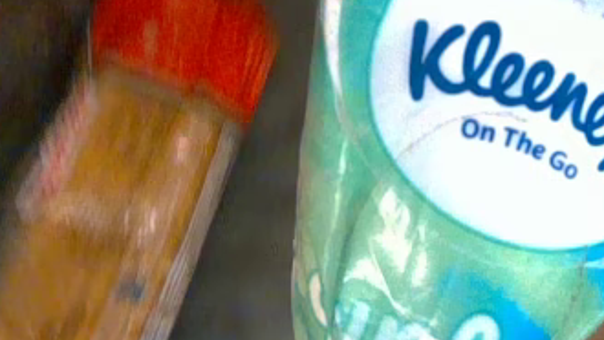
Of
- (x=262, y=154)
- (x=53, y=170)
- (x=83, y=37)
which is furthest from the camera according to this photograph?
(x=262, y=154)

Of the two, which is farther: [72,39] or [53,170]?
[72,39]

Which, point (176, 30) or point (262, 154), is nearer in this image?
point (176, 30)

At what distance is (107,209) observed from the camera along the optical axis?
23.7 cm

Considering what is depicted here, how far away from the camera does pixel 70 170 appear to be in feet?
0.770

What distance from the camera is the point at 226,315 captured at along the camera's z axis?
0.274 m

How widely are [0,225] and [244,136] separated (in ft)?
0.327

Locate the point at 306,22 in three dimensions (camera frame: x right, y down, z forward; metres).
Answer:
(0.003, -0.072, 0.292)

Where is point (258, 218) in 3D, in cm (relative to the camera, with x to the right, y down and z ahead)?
(-1.8, 2.2, 28.0)

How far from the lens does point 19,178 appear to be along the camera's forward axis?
241mm

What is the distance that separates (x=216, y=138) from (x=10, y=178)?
0.292 ft

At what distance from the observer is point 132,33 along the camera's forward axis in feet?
0.780

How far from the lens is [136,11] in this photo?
238mm

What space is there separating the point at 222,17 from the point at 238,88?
0.030m

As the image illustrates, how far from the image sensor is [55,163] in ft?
0.770

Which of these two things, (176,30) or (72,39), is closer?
(176,30)

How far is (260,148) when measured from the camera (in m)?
0.283

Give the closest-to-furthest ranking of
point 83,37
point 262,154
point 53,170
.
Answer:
1. point 53,170
2. point 83,37
3. point 262,154

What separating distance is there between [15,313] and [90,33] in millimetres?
107

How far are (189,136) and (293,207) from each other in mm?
62

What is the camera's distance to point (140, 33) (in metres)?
0.237

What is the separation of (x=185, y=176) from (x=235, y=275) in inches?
2.20

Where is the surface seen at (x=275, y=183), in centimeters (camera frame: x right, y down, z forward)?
(-1.1, 0.6, 28.2)
